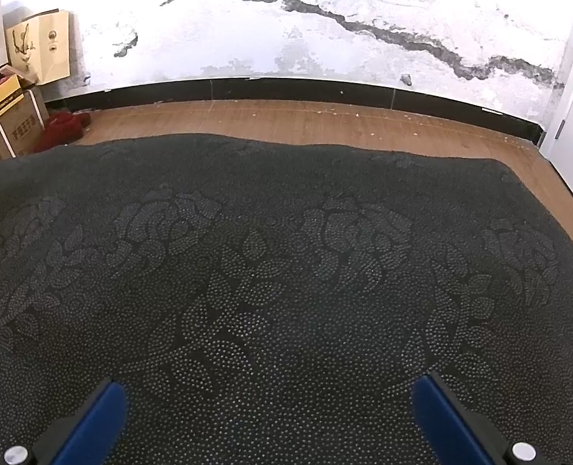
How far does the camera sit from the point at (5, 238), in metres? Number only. 0.274
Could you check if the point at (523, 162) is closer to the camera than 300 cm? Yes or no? Yes.
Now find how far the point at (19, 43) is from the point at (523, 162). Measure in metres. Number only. 2.295
